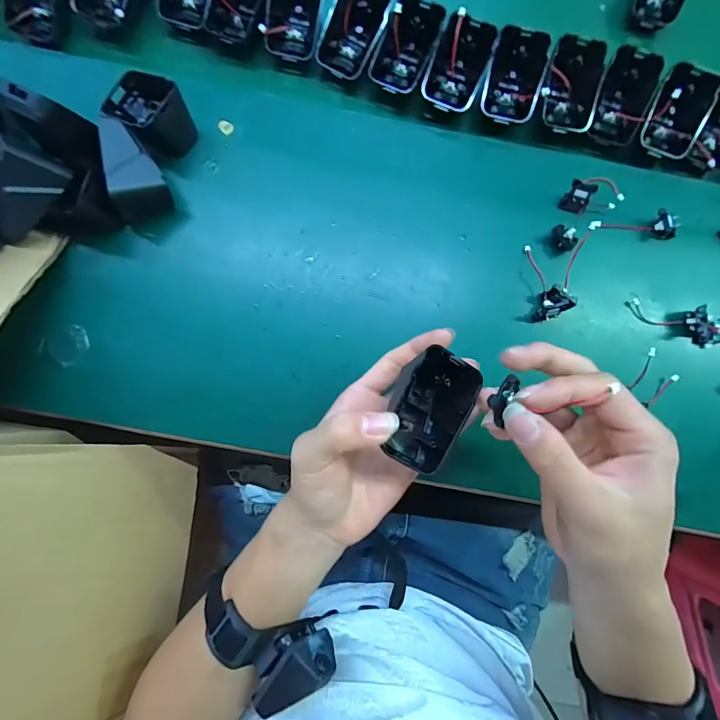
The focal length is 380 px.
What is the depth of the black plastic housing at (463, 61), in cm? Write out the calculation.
Endpoints: (477, 20), (440, 110)
Physical size ≈ 8.4 cm
Size in the image = √((477 − 440)² + (110 − 20)²) = 97 px
Depth = focal length × physical size / size in the image = 380 × 8.4 / 97 = 32.9 cm
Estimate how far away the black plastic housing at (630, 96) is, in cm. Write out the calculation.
Endpoints: (641, 49), (606, 146)
Physical size ≈ 9.0 cm
Size in the image = √((641 − 606)² + (146 − 49)²) = 103 px
Depth = focal length × physical size / size in the image = 380 × 9.0 / 103 = 33.2 cm
